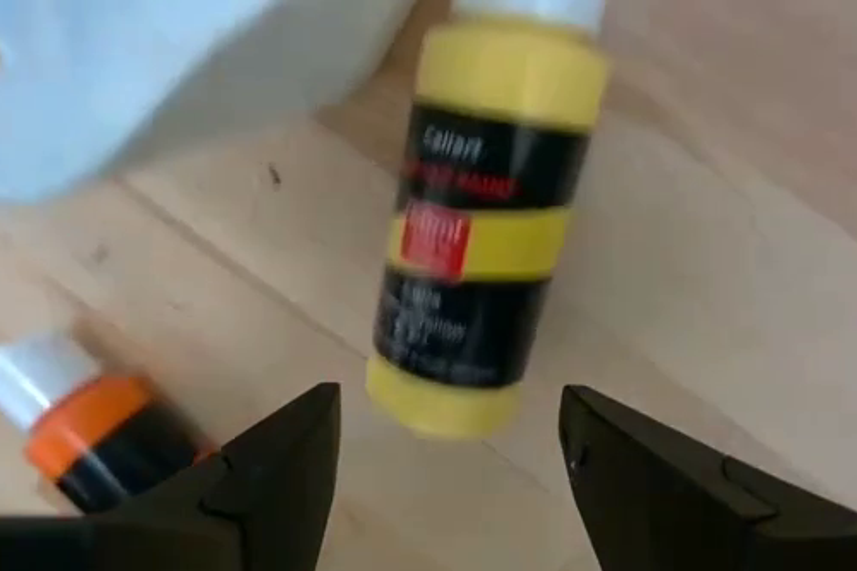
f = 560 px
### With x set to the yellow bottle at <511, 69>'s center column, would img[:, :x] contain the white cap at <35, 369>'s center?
yes

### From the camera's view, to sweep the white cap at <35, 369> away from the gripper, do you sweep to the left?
yes

